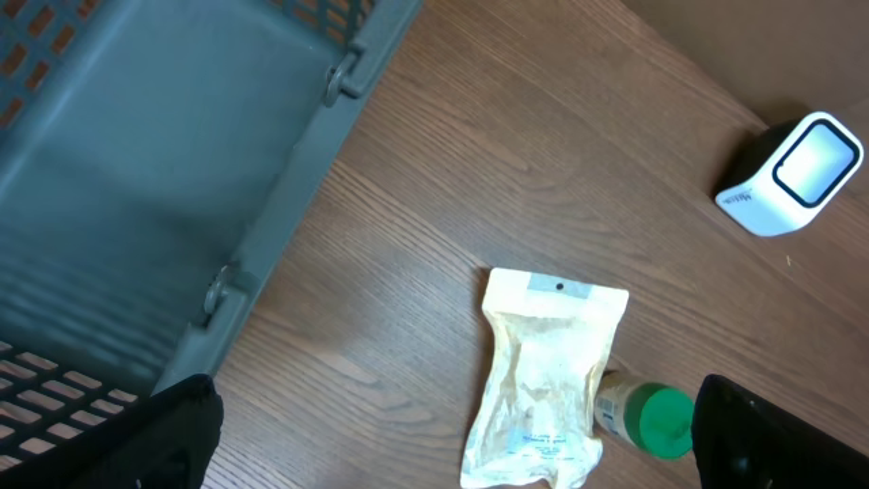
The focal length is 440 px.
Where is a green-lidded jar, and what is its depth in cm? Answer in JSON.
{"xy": [644, 409], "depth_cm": 40.9}
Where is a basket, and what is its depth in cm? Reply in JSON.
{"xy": [182, 102], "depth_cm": 40.4}
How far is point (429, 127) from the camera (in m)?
0.48
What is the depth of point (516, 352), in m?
0.45
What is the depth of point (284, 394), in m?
0.42
